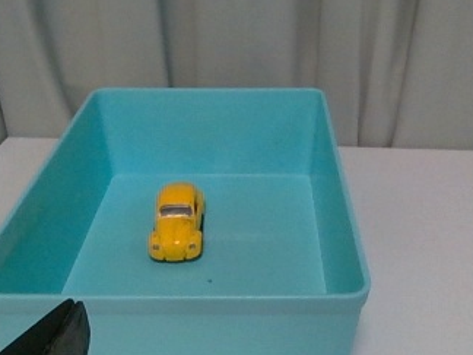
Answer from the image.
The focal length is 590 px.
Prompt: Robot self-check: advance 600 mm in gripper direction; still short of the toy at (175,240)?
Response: no

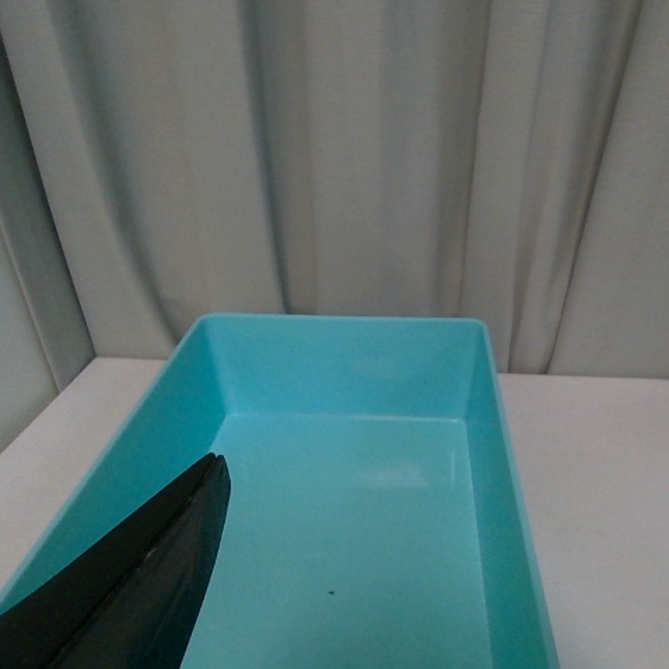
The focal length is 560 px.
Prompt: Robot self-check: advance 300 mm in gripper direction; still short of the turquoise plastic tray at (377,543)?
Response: no

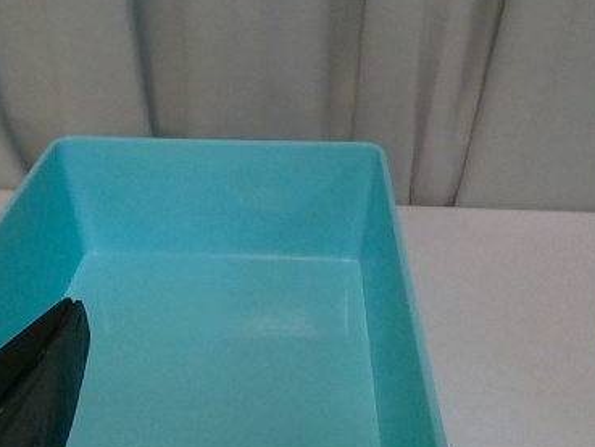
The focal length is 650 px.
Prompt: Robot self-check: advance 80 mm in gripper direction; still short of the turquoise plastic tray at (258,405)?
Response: yes

